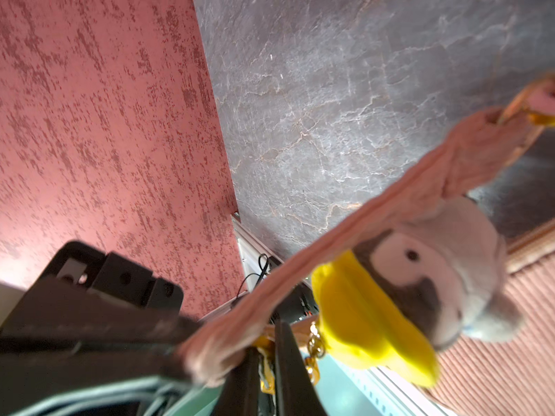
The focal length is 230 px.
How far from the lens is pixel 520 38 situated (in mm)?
131

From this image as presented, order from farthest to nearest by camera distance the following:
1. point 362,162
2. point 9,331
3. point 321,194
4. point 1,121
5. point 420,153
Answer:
point 1,121
point 321,194
point 362,162
point 420,153
point 9,331

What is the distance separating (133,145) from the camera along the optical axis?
48.6 cm

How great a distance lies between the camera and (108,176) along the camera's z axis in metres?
0.477

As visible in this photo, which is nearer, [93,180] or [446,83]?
[446,83]

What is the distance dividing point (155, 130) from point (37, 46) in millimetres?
211

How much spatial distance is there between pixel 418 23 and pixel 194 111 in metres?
0.487

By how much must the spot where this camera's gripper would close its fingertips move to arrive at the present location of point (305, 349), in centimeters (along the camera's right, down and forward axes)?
(2.0, 2.4, 3.4)

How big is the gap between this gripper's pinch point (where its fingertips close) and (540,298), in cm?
16.6

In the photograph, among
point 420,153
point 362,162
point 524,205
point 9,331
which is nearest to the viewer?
point 9,331

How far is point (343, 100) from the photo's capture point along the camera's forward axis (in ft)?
0.766

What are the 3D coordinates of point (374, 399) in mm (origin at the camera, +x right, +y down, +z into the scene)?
(147, 272, 369)

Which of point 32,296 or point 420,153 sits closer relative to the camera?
point 32,296

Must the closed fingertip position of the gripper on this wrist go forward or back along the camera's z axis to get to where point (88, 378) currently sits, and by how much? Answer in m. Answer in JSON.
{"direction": "back", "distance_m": 0.038}

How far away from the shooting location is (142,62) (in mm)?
454

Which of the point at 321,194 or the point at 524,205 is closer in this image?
the point at 524,205

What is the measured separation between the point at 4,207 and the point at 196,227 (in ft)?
1.202

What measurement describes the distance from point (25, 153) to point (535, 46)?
0.647m

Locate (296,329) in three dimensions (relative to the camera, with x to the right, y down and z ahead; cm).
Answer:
(1.2, 7.5, 15.6)

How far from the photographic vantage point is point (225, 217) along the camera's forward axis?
2.216ft

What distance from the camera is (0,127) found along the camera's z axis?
1.197ft

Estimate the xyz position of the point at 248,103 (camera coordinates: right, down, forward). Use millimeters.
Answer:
(-50, -163, 385)

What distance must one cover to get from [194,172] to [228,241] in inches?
8.90

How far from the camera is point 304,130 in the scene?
29.6cm

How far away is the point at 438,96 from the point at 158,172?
53.6 cm

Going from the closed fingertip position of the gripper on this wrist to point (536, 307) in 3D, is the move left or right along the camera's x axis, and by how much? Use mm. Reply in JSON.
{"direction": "right", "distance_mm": 159}

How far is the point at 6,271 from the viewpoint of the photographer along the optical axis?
424 mm
